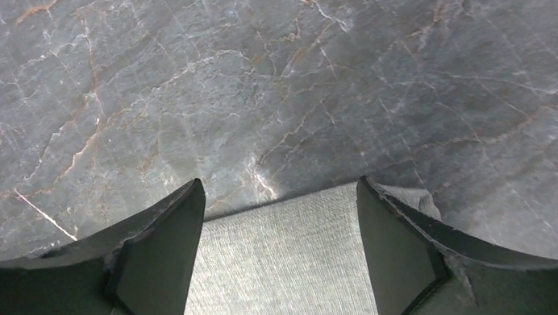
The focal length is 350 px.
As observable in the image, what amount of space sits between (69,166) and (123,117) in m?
0.059

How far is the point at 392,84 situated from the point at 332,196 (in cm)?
5.8

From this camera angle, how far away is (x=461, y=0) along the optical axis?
134 millimetres

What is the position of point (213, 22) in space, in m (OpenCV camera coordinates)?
(-0.033, -0.068, 0.175)

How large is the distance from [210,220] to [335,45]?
11.4cm

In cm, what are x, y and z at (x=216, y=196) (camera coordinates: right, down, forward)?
(-3.4, 2.1, 19.2)

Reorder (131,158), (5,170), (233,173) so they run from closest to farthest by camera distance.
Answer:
(233,173)
(131,158)
(5,170)

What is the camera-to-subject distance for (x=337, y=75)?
6.17 inches

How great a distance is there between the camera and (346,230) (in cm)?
16.8

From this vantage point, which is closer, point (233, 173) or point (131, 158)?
point (233, 173)

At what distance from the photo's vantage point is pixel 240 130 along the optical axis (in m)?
0.179

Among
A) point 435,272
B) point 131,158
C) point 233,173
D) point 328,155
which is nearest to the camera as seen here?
point 435,272

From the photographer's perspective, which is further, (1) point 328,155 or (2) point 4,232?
(2) point 4,232

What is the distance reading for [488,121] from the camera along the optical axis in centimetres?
13.8

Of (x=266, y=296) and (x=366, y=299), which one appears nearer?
(x=366, y=299)

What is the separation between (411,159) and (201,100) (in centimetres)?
10.9

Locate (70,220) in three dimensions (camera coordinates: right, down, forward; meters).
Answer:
(-0.141, 0.043, 0.238)

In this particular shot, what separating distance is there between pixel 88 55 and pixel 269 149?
0.421 ft

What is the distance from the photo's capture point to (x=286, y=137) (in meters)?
0.171

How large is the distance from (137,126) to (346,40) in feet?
0.419

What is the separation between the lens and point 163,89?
0.192 metres

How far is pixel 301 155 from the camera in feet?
0.557

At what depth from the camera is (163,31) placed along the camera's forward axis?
18.6 cm
